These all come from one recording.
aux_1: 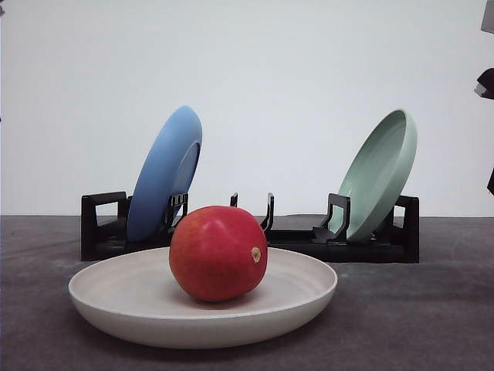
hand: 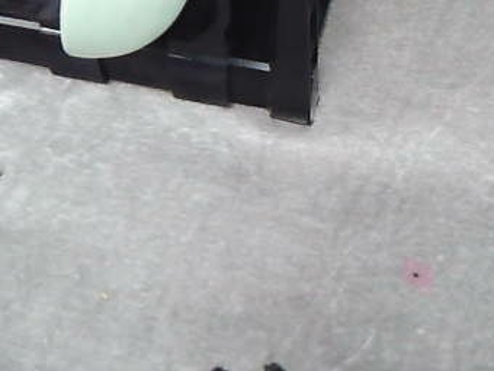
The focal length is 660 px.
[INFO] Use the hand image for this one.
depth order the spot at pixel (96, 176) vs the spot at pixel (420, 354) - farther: the spot at pixel (96, 176)
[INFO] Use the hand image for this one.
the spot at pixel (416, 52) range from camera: 26.1cm
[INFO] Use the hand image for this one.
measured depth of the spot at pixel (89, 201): 24.4cm
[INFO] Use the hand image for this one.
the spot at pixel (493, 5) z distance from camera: 26.8cm
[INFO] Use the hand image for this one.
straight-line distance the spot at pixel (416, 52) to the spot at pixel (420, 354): 11.8cm
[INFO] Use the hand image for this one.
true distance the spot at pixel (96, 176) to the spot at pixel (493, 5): 17.0cm
